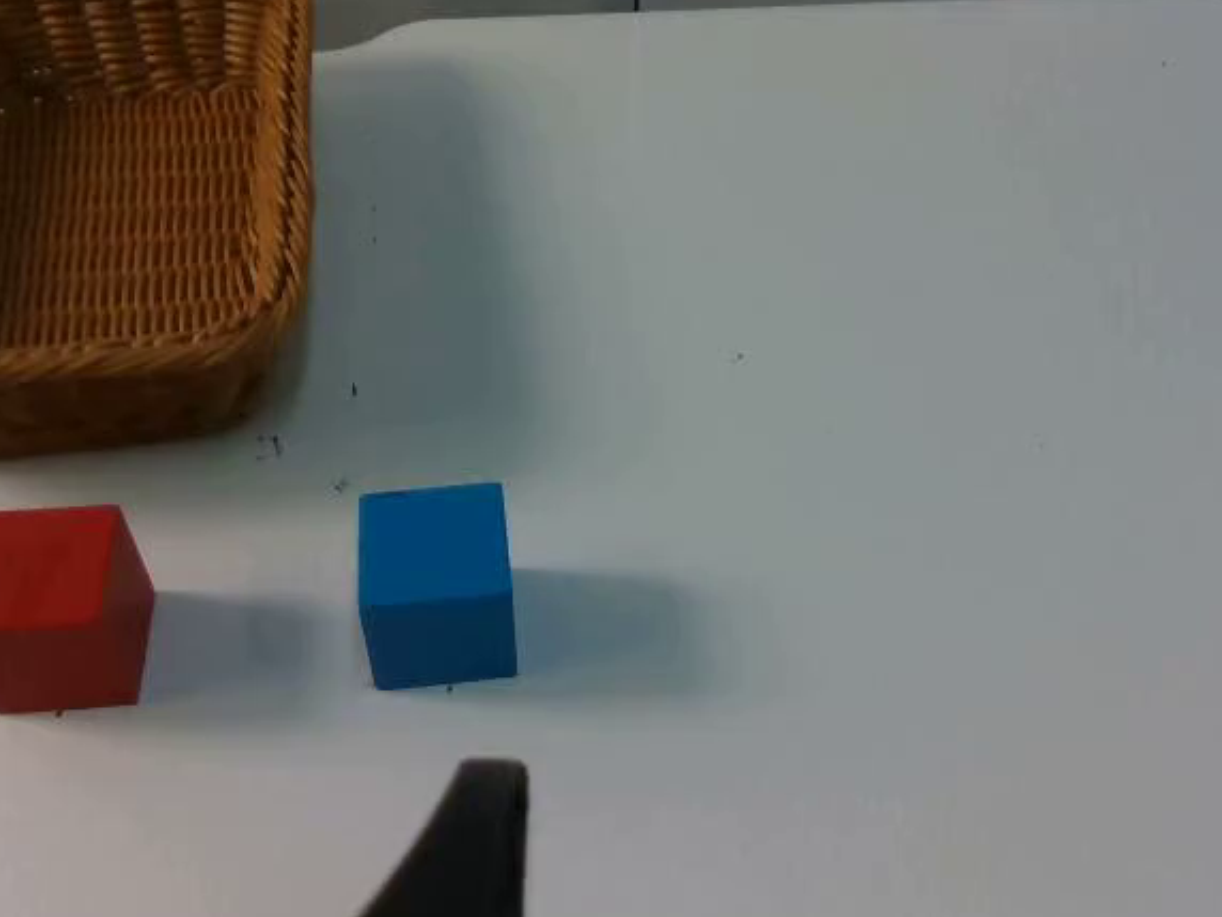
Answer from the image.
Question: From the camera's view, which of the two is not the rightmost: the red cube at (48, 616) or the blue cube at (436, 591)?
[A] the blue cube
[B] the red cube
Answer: [B] the red cube

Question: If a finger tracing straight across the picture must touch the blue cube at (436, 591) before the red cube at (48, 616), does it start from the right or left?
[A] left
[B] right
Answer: [B] right

